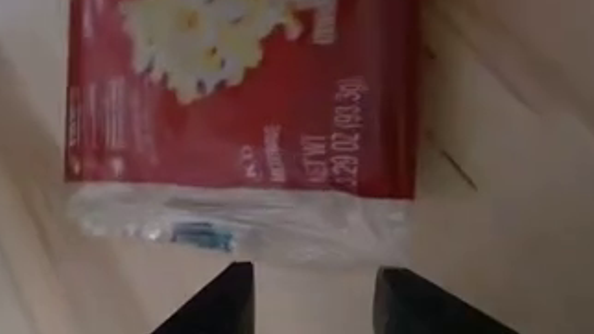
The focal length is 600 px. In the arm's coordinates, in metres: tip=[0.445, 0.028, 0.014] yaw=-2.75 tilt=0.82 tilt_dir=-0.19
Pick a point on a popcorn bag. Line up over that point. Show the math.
Popcorn bag: at (242, 126)
Going straight down, the gripper lands at: (367, 286)
Error right in the image ≈ -0.015 m
Error up in the image ≈ 0.031 m
Image right, in the arm's axes = (cos(yaw), sin(yaw)) = (cos(-2.75), sin(-2.75)) = (-0.924, -0.382)
Image up, in the arm's axes = (-sin(yaw), cos(yaw)) = (0.382, -0.924)
Move = error right × image right + error up × image up = -0.015 × (-0.924, -0.382) + 0.031 × (0.382, -0.924) = (0.026, -0.023) m
Goal = tip + move = (0.445, 0.028) + (0.026, -0.023) = (0.471, 0.005) m
Length of the move = √(0.026² + (-0.023)²) = 0.035 m
Already lined up (within 0.02 m)? 0.035 ≥ 0.02, so no
